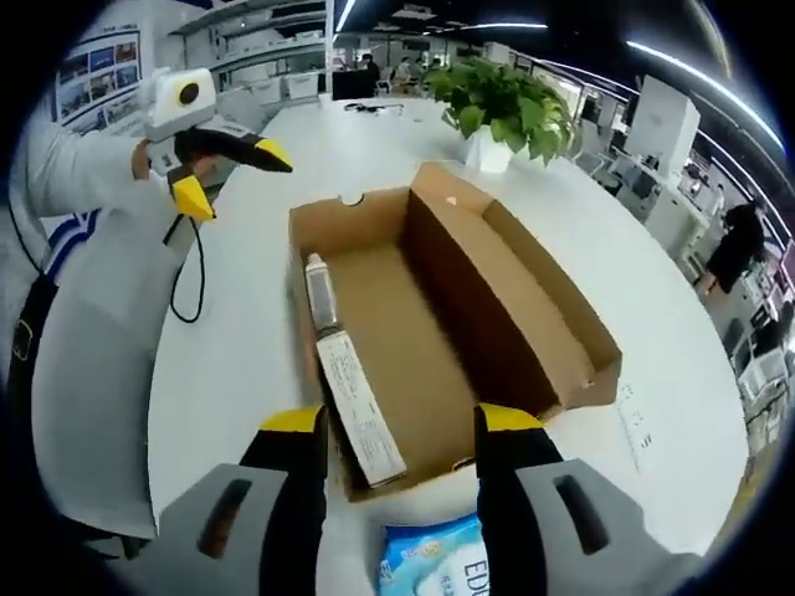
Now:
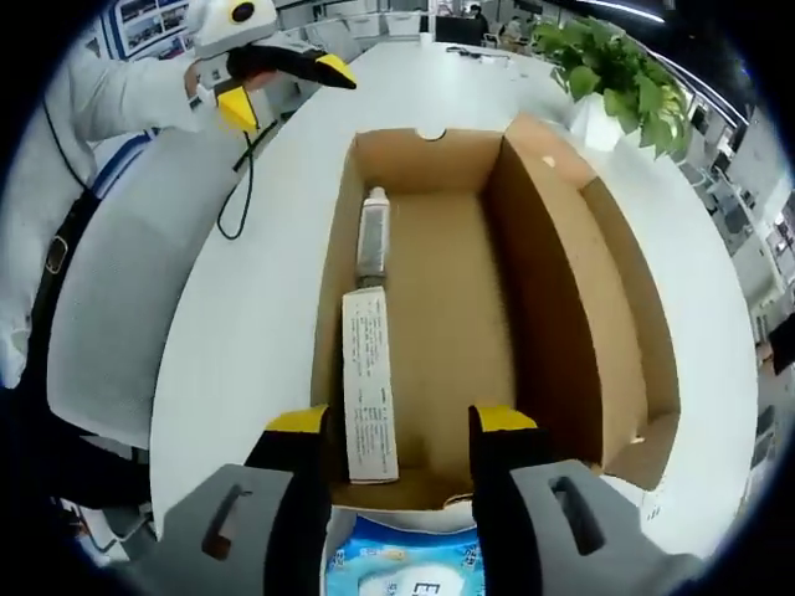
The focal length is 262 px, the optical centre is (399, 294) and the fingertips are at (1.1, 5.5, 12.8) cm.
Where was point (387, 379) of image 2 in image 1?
[371, 396]
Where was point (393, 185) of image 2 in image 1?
[327, 249]
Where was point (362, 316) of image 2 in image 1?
[336, 355]
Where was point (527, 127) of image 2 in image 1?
[428, 176]
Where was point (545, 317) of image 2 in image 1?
[476, 323]
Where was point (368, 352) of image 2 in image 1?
[349, 380]
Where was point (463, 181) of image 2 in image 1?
[384, 233]
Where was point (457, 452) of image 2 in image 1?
[441, 439]
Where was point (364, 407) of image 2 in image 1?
[360, 422]
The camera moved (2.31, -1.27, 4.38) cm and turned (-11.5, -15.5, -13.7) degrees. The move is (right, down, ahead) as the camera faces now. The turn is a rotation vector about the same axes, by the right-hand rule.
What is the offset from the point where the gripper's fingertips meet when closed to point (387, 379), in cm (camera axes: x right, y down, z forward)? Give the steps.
Same point in image 1: (371, 396)
Lens distortion: small
With the camera's turn undone = (371, 396) rotated by (11.5, 15.5, 13.7) degrees = (425, 339)
Shift in y = 339 − 379 = -40 px
Pixels from centre = 339 − 294 = 45 px
Depth = (focal length × move down − pixels from centre × move ahead) / shift = (262 × (-1.27) − 45 × 4.38) / (-40) = (-332.74 − 197.1) / (-40) = -529.84 / (-40) = 13.2 cm
Right of the camera ≈ -0.7 cm
Down from the camera ≈ 4.5 cm
Offset = (right, down, depth) − fingertips = (-0.7, 4.5, 13.2) − (1.1, 5.5, 12.8) = (-1.8, -1.0, 0.4) cm
Would closing now pinch that exact spot? maybe
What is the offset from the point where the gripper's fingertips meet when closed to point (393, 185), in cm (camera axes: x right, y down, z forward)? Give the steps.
Same point in image 1: (327, 249)
Lens distortion: too large to triangulate
Depth ≈ 27.8 cm
Right of the camera ≈ -0.7 cm
Down from the camera ≈ -12.2 cm
Offset = (right, down, depth) − fingertips = (-0.7, -12.2, 27.8) − (1.1, 5.5, 12.8) = (-1.8, -17.7, 15.0) cm
Would closing now pinch that exact spot? no
